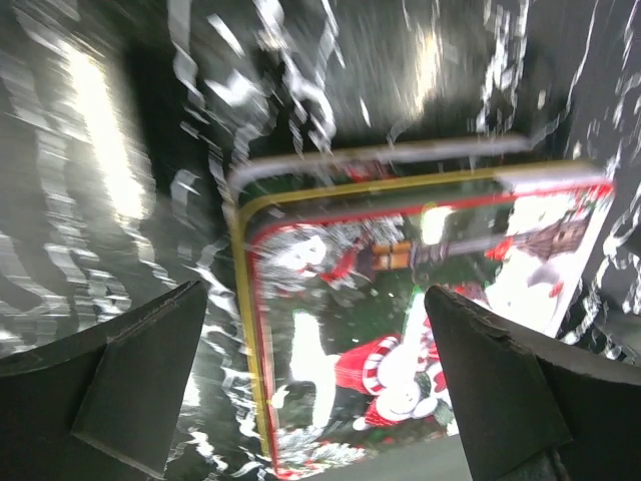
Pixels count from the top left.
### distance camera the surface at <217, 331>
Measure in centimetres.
Close to 23.0 cm.

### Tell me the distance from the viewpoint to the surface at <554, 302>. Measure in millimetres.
Its depth is about 194 mm.

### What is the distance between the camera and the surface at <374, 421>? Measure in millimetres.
Close to 211 mm.

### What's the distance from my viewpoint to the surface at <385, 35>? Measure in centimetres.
Around 17.4 cm.

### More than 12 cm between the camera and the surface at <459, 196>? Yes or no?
Yes.

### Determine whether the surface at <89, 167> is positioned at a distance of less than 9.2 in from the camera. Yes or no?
Yes.

